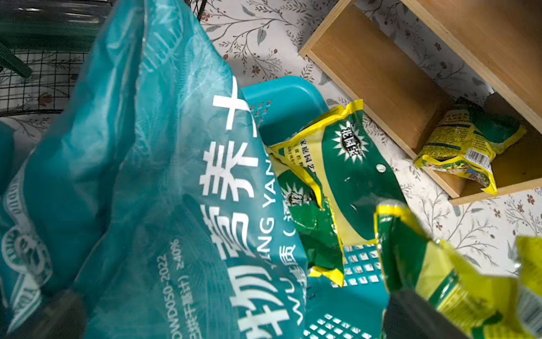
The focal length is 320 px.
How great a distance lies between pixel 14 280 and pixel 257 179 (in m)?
0.11

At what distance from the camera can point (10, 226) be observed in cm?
10.9

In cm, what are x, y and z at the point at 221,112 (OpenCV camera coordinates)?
(-2.5, -2.6, 15.4)

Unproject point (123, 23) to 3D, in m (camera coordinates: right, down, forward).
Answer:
(-0.049, -0.045, 0.097)

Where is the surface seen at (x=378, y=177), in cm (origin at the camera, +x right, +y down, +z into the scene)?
(9.1, 0.5, 29.7)

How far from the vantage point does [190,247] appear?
14.5 cm

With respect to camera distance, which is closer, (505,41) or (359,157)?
(359,157)

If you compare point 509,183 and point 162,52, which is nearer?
point 162,52

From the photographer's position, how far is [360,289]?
36.7 centimetres

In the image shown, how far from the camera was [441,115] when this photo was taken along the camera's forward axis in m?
0.55

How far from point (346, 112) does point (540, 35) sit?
0.33m

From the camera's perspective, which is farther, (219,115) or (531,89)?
(531,89)

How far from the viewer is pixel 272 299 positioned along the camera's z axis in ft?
0.50

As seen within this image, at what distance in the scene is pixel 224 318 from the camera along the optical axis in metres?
0.14

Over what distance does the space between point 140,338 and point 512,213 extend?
2.053 feet

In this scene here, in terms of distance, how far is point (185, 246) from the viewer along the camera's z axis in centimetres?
14.4

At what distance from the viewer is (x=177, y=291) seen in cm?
13.4

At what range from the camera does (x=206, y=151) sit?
15.8 cm

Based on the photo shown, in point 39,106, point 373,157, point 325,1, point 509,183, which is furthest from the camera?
point 325,1

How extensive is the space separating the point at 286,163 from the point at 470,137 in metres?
0.31

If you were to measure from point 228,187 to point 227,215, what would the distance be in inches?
0.53

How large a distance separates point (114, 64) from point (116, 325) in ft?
0.30

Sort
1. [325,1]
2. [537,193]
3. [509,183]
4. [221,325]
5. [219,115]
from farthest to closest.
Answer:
[537,193] → [325,1] → [509,183] → [219,115] → [221,325]
